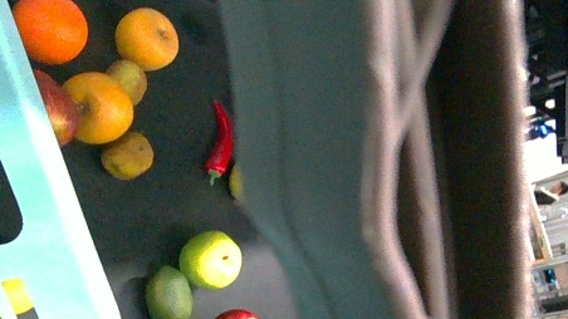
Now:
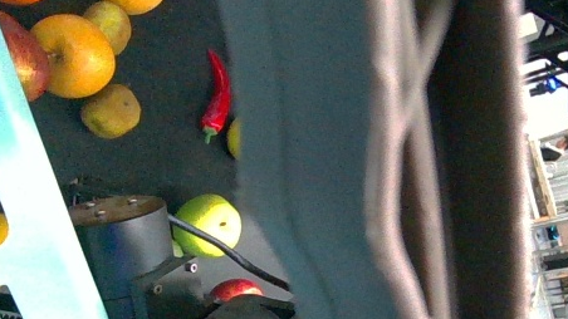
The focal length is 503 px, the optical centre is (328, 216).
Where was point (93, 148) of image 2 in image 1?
[112, 188]
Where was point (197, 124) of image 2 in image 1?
[203, 168]
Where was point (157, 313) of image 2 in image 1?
moved
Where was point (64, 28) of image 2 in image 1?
[91, 83]
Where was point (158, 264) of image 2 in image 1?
moved
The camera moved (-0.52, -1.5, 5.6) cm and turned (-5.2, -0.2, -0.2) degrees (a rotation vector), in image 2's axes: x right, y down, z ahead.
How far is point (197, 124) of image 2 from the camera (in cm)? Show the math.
Same point in image 1: (203, 168)
Lens distortion: small
With the camera's turn undone = (203, 168) rotated by (5.2, 0.2, 0.2) degrees = (204, 121)
Shift in x = 204 − 197 = 7 px, too small to triangulate
Estimated depth ≈ 69.1 cm
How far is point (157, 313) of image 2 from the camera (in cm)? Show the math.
Same point in image 1: it moved, so can't triangulate
Estimated depth ≈ 22.3 cm
